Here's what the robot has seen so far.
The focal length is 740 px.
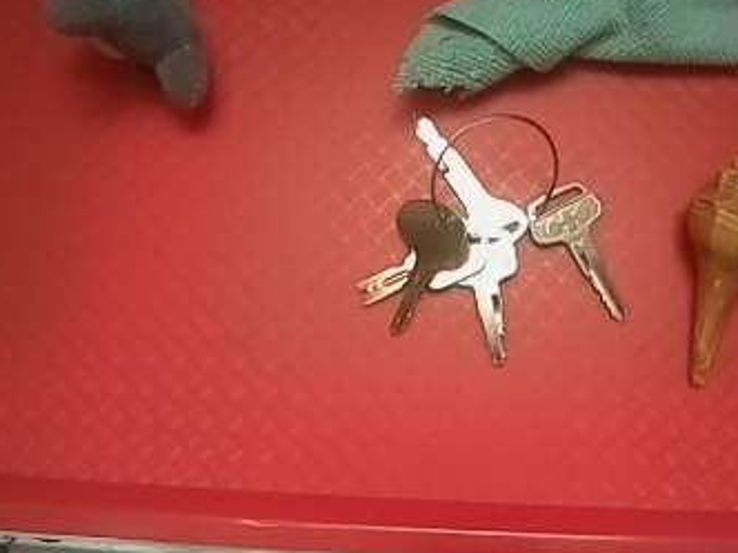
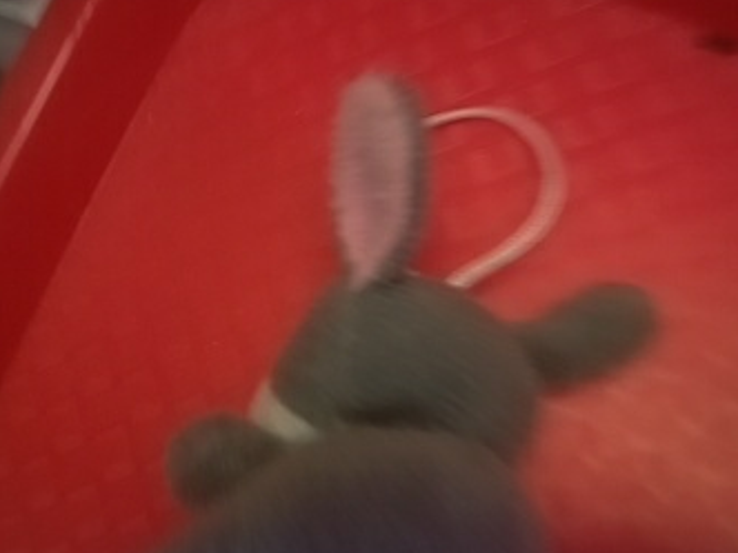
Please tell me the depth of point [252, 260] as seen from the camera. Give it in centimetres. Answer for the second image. About 13.7 cm.
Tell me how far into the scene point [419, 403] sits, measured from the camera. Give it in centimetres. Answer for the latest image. That's 8.9 cm.
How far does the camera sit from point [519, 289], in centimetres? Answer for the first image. Looks like 27.8 cm.
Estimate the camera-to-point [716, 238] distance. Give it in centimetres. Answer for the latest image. I'd say 11.9 cm.
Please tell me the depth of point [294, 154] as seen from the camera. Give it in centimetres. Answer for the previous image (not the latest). About 29.3 cm from the camera.
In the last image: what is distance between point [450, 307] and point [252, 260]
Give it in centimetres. ~5.2 cm
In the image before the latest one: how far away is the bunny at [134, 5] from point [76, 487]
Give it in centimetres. Close to 17.5 cm.
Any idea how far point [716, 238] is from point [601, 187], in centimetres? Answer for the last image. Just about 2.1 cm.
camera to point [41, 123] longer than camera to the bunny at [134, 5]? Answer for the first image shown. Yep.
